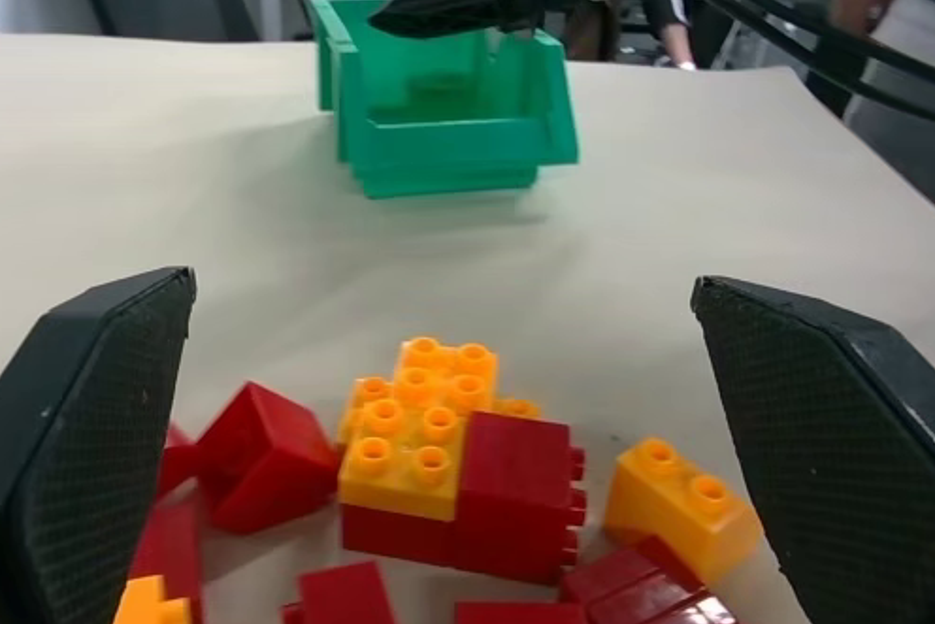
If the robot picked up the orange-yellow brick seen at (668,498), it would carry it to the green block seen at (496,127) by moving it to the left in the frame.
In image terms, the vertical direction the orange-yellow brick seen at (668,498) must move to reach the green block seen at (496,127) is up.
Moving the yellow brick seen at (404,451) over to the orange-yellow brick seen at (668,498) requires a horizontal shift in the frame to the right.
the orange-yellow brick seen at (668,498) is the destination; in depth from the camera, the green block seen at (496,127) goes closer
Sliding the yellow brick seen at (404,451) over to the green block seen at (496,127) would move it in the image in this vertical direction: up.
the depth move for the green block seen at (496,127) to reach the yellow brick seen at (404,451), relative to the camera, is closer
